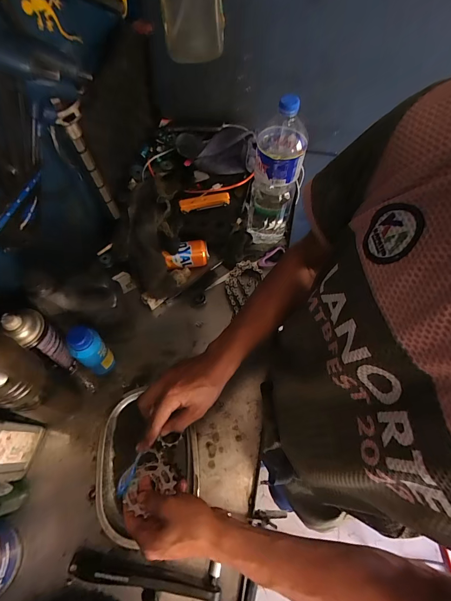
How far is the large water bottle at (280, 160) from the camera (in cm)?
60.5
